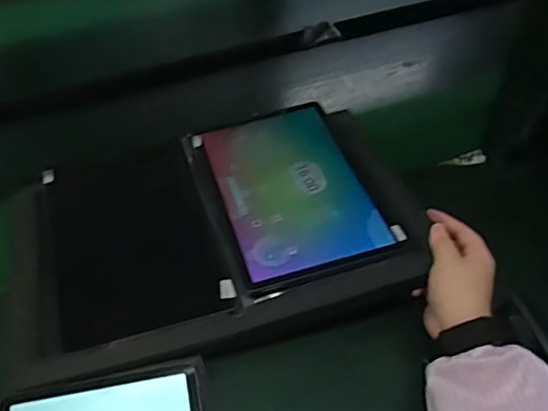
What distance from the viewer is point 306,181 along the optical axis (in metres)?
0.651

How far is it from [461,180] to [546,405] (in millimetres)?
336

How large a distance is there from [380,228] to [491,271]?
112 millimetres

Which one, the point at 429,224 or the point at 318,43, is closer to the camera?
the point at 429,224

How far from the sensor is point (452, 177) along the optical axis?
73.5cm

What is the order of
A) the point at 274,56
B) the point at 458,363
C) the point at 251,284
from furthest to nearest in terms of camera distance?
the point at 274,56 → the point at 251,284 → the point at 458,363

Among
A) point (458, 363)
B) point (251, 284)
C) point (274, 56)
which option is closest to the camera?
point (458, 363)

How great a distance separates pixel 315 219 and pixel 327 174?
7.0 cm

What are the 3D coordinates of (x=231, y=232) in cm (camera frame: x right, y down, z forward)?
(-4.5, 2.8, 60.4)

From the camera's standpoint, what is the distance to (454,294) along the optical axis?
20.67 inches

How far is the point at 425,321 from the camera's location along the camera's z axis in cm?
54.4

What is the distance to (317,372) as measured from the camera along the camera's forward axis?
530mm

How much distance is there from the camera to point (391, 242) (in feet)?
1.909

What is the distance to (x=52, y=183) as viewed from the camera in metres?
0.661

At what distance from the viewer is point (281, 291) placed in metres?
0.563

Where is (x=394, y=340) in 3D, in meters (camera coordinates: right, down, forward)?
(0.109, 0.123, 0.540)

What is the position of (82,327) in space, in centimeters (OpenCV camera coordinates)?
(-17.6, 11.2, 52.6)

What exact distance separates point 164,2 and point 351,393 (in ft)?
2.399

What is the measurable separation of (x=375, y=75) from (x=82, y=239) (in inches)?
19.30

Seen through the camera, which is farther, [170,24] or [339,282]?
[170,24]

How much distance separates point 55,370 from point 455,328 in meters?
0.348

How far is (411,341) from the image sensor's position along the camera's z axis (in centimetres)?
53.7
